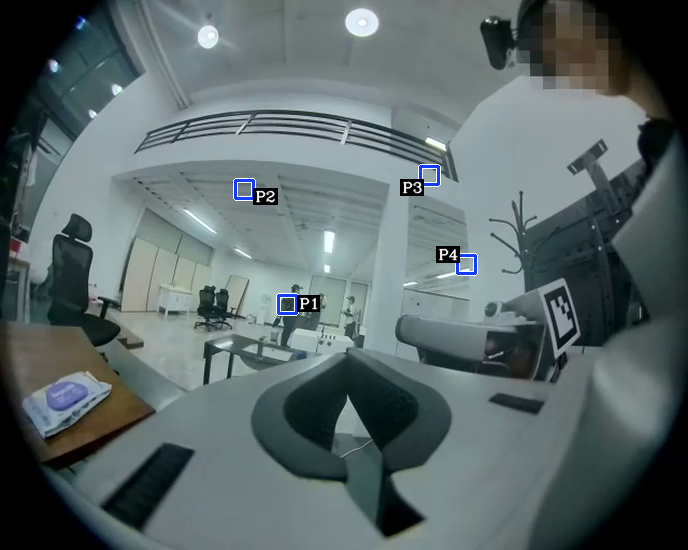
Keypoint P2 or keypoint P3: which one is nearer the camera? Keypoint P3
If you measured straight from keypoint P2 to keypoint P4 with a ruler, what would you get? ~461 cm
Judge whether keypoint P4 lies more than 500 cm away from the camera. No
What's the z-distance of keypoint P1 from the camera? ~371 cm
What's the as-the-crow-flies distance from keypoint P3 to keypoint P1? ~368 cm
